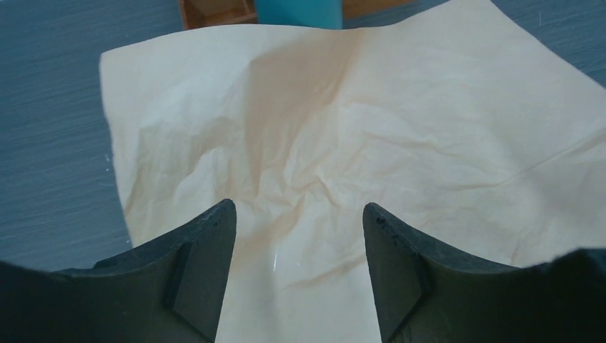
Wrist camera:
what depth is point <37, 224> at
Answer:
approximately 36.1 cm
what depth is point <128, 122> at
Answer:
approximately 24.5 cm
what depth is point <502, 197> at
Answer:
approximately 33.3 cm
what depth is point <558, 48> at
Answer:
approximately 40.6 cm
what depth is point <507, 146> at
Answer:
approximately 35.7 cm
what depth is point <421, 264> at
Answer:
approximately 7.9 cm
